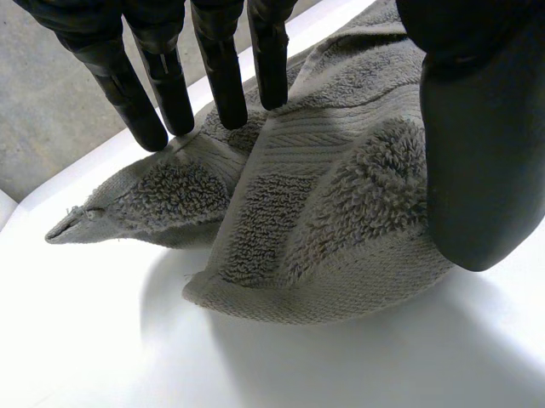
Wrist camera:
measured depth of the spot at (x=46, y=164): 605 millimeters
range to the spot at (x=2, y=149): 570 millimeters
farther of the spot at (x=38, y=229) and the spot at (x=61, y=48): the spot at (x=61, y=48)
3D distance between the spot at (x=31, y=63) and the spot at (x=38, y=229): 292 millimeters
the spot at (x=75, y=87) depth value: 572 millimeters
